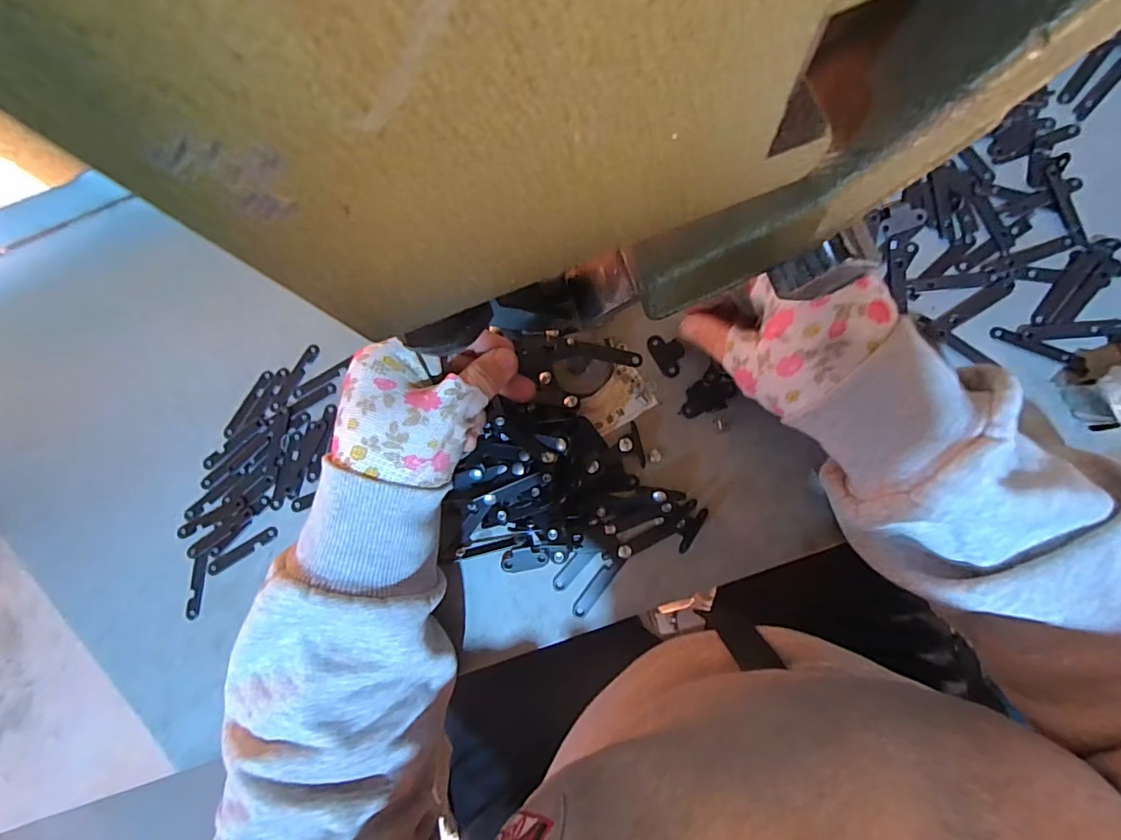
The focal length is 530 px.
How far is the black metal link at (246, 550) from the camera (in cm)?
34.6
